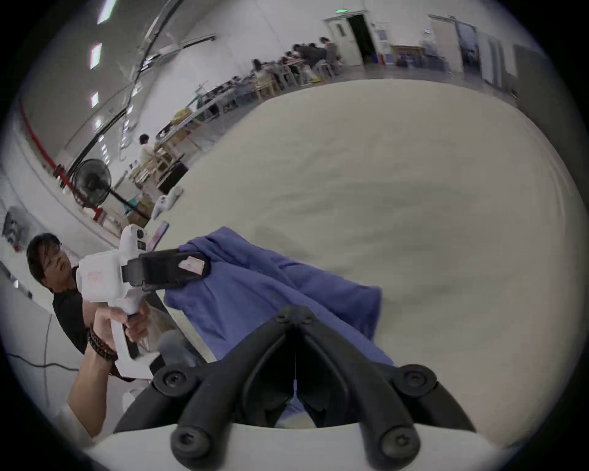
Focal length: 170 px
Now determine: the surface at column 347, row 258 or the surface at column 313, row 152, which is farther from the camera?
surface at column 313, row 152

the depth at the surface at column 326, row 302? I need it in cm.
19.9

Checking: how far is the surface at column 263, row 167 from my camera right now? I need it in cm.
48.2

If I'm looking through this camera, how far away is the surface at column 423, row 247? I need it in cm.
20.4

